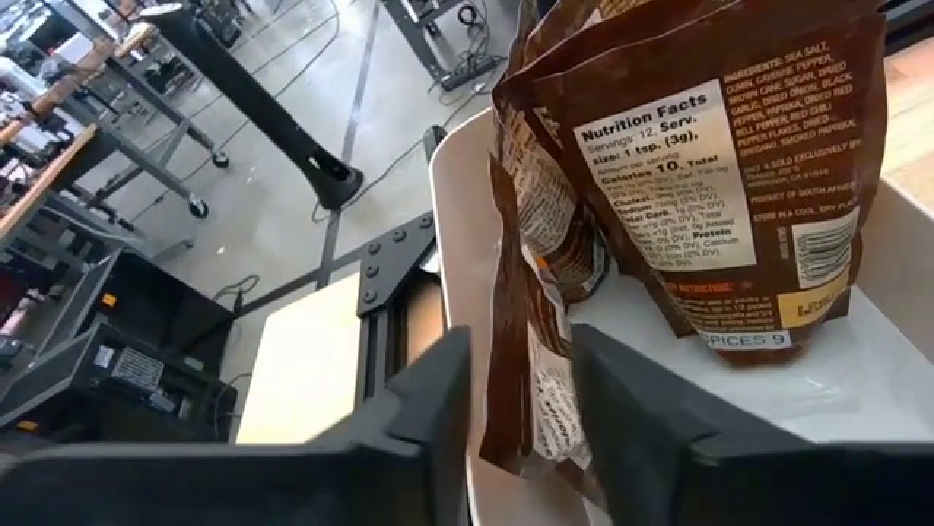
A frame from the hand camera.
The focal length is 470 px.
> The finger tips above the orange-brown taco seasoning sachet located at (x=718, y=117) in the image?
No.
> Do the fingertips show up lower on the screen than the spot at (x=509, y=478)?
No.
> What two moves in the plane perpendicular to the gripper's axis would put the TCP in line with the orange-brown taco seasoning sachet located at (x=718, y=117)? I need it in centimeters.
Right: 6 centimeters; up: 5 centimeters.
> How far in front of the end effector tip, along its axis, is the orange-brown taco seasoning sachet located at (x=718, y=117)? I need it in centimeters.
4 centimeters.
